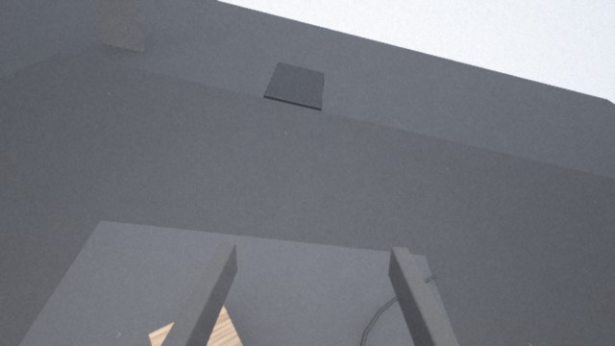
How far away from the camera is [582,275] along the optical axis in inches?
14.19

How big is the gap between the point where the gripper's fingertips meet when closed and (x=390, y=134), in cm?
42.8

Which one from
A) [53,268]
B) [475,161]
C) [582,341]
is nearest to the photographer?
[53,268]

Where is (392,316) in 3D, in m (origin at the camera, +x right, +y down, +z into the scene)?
(0.076, 0.129, 0.267)

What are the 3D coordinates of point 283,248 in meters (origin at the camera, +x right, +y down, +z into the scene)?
(-0.023, 0.075, 0.297)

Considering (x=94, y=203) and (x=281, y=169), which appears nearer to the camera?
(x=94, y=203)

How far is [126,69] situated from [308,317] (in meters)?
0.494

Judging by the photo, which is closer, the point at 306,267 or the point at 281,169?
the point at 306,267

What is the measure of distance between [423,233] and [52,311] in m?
0.354

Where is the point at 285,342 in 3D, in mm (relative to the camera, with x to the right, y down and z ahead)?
(-17, 132, 232)

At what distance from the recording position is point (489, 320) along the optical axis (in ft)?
0.939

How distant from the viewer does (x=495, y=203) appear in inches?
17.15

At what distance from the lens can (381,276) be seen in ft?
0.975

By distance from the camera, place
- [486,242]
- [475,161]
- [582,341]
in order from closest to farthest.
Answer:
[582,341] < [486,242] < [475,161]

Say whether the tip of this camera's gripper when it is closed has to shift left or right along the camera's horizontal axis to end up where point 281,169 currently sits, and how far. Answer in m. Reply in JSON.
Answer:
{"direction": "left", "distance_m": 0.037}

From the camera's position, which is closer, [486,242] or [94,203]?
[94,203]

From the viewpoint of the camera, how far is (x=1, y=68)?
1.786m

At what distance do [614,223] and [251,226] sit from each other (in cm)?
55.7

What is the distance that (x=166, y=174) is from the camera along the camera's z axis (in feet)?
1.117

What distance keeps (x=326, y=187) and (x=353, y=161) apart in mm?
79

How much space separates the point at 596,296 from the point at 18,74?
0.798 metres

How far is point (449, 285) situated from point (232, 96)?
42.1 cm

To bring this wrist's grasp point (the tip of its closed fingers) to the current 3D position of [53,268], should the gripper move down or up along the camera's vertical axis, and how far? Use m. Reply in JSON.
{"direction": "down", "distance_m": 0.036}

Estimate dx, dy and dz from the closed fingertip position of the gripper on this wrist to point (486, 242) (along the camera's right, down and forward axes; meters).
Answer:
(0.219, 0.046, 0.228)

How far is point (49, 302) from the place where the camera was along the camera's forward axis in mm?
219

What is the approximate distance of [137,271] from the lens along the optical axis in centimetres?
24.9

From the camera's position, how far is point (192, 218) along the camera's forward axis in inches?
11.90
